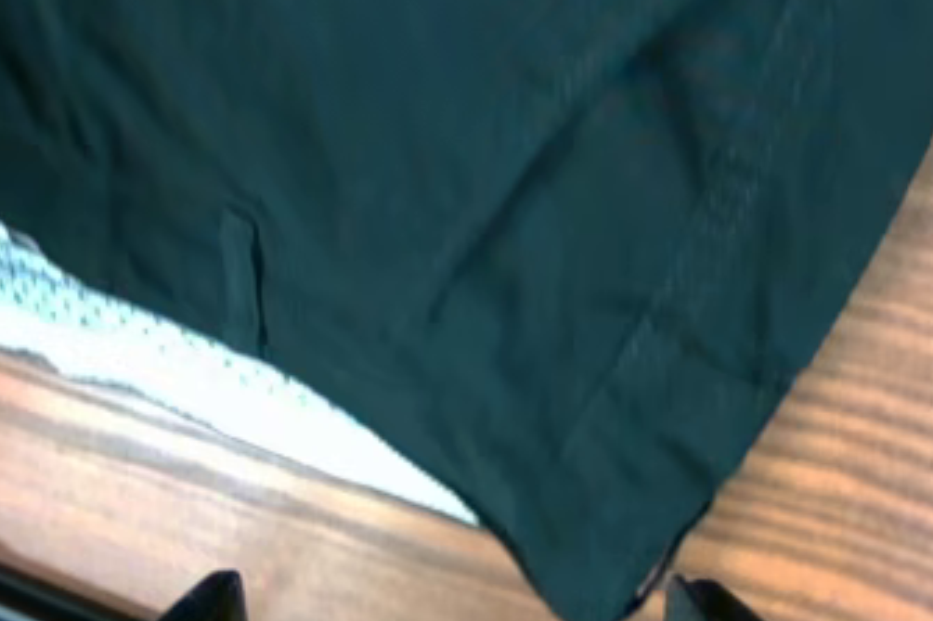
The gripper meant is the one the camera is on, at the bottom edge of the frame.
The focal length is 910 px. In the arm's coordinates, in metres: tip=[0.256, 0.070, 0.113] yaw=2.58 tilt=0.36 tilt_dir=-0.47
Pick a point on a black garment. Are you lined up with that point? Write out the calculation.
Black garment: pixel (444, 79)
Going straight down, the gripper lands at: (673, 218)
Gap right in the image: about -0.051 m
Gap up in the image: about 0.025 m
Image right, in the arm's axes = (cos(yaw), sin(yaw)) = (cos(2.58), sin(2.58)) = (-0.846, 0.533)
Image up, in the arm's axes = (-sin(yaw), cos(yaw)) = (-0.533, -0.846)
Move = gap right * image right + gap up * image up = -0.051 * (-0.846, 0.533) + 0.025 * (-0.533, -0.846) = (0.030, -0.048) m
Goal = tip + move = (0.256, 0.070) + (0.030, -0.048) = (0.286, 0.022) m
Distance to move = sqrt(0.030^2 + (-0.048)^2) = 0.057 m
Lined up (within 0.02 m)? 0.057 >= 0.02, so no
